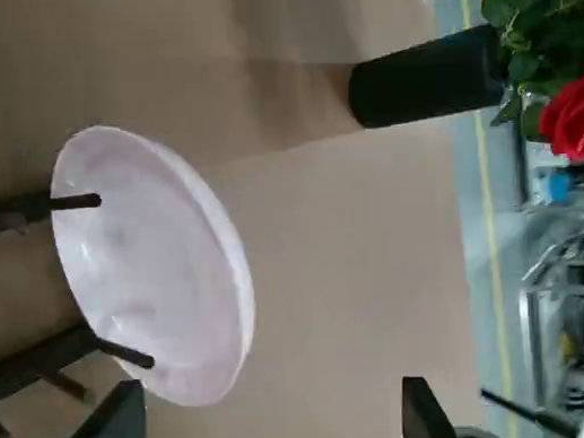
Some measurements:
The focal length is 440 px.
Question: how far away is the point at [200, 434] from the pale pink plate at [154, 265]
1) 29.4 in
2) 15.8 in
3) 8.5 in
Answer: 3

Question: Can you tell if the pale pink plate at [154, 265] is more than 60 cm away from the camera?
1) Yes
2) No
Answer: 2

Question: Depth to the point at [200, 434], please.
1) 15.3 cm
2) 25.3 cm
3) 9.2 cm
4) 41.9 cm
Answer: 4

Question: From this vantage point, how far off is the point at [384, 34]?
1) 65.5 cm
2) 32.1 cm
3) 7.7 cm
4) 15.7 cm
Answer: 1

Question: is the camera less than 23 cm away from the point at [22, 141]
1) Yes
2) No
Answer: 2

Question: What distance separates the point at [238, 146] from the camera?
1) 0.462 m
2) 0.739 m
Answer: 1

